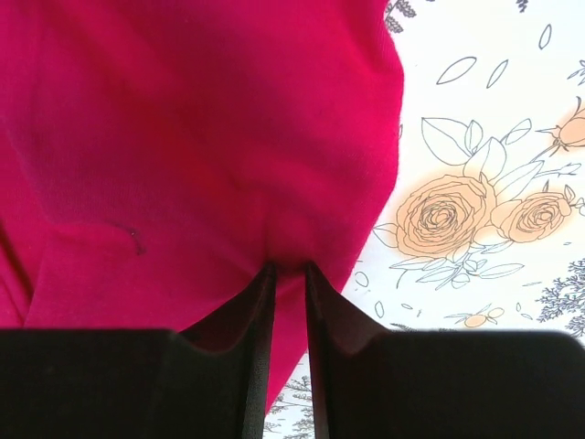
For the spot at (46, 242) and the spot at (419, 148), which is farther from the camera? the spot at (46, 242)
How far does the red t-shirt at (183, 128) lie from the point of view of this shot? 12.1 cm
Is it more than 6.5 cm from the camera to the floral cloth at (475, 183)? Reply YES or NO. YES
